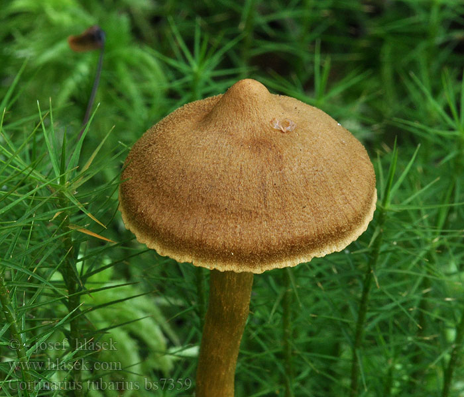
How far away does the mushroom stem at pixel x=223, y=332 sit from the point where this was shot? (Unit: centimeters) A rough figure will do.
9 centimeters.
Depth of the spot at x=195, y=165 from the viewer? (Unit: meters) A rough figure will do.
0.08 meters.
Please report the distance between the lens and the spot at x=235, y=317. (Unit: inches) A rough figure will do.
3 inches.
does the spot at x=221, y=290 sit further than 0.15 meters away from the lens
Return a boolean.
False
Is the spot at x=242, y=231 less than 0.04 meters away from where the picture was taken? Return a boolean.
False
